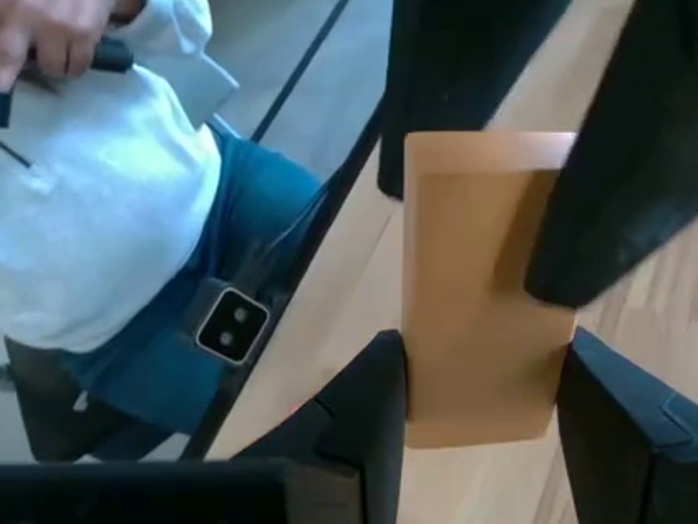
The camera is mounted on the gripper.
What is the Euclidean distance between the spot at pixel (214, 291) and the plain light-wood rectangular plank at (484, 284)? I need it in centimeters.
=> Roughly 31 cm.
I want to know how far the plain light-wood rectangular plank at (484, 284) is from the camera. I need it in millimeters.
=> Its depth is about 86 mm.
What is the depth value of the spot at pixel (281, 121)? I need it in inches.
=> It's 84 in away.
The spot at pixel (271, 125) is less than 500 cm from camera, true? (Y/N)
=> Y
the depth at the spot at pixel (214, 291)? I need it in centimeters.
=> Maybe 37 cm.
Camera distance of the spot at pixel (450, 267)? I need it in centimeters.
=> The depth is 8 cm.
